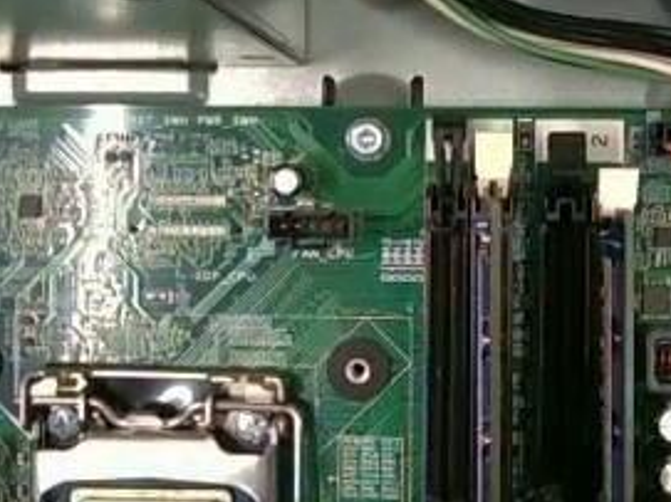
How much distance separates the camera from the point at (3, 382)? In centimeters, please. 19.7cm
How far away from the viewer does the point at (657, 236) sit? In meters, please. 0.177m
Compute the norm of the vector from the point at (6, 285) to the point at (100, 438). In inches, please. 1.4in
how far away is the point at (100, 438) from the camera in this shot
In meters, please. 0.190m
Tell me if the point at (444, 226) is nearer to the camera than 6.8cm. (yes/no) no
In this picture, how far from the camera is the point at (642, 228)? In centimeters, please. 17.8cm
